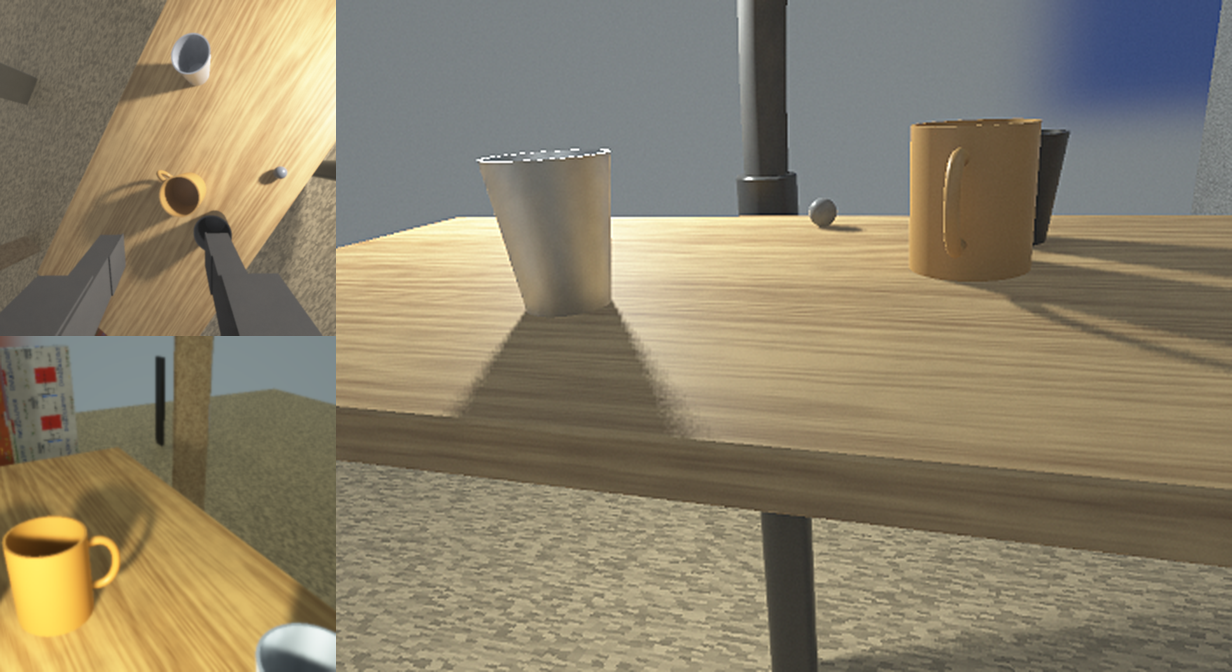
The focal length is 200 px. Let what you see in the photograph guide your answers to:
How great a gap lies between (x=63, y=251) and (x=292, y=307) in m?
0.716

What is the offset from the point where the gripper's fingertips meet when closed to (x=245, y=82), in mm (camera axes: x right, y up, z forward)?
(184, 246, 343)

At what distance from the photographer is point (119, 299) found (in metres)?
0.584

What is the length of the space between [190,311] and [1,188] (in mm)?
2292

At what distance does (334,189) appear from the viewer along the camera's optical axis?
1.187 m

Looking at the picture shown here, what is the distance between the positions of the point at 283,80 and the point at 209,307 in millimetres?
577

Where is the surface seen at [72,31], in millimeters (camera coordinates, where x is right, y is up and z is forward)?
(-803, 1151, 1720)

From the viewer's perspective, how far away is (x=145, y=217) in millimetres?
548

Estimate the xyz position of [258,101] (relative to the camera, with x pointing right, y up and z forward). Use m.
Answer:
(0.211, 0.155, 0.450)

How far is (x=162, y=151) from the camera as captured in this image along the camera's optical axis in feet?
1.724

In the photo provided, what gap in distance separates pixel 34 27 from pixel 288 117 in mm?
2326

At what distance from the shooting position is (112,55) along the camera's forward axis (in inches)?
63.52

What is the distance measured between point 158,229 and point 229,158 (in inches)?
10.54

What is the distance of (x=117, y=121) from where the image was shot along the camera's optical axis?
1.845 feet

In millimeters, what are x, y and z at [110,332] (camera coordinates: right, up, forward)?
(-170, -487, 597)

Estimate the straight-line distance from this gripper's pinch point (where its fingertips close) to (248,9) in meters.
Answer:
0.563

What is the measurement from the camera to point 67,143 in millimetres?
1782

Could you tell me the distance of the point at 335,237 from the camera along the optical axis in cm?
119.6

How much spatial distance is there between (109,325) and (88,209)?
348mm

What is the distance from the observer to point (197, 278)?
1.674 ft
